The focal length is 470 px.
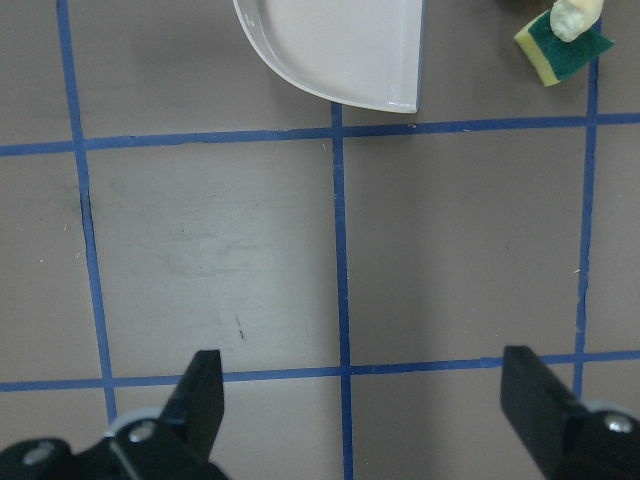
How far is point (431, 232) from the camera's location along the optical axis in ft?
1.484

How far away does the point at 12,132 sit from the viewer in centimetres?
42.9

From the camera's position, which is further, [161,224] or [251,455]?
[251,455]

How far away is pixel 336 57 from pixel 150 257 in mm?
257

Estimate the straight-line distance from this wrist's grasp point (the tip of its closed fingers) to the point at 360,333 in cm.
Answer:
31.4

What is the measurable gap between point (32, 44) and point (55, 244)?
18.2cm

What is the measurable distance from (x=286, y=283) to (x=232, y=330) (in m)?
0.072

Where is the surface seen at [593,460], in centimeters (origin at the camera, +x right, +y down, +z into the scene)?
(4.6, 3.9, 8.1)

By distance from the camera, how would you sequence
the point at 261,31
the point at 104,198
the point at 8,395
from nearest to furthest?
the point at 261,31 < the point at 104,198 < the point at 8,395

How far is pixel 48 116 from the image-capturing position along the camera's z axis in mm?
427

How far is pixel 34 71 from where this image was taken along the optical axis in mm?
420

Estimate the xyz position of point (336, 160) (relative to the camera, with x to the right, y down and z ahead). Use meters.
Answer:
(0.008, -0.074, 0.439)

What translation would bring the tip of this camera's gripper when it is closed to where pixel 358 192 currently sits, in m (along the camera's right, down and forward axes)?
(0.018, -0.083, 0.285)

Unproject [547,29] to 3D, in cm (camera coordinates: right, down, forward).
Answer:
(18.8, -17.9, 39.9)

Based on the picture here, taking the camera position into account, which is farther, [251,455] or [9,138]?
[251,455]

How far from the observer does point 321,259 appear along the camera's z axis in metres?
0.454

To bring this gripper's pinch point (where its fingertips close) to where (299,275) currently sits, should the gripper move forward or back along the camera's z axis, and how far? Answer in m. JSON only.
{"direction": "forward", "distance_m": 0.297}

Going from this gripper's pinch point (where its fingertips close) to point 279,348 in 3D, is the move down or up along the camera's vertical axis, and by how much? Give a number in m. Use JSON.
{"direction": "down", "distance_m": 0.071}

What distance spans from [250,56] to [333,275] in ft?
0.714

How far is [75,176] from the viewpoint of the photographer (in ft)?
1.431

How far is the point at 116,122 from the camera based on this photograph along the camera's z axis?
0.429 metres

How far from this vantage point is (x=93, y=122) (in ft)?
1.407

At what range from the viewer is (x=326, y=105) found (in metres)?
0.431

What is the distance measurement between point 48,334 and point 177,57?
0.975 ft

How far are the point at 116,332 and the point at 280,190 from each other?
216 millimetres

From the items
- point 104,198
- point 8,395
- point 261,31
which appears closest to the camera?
point 261,31

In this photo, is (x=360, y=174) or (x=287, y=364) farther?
(x=287, y=364)
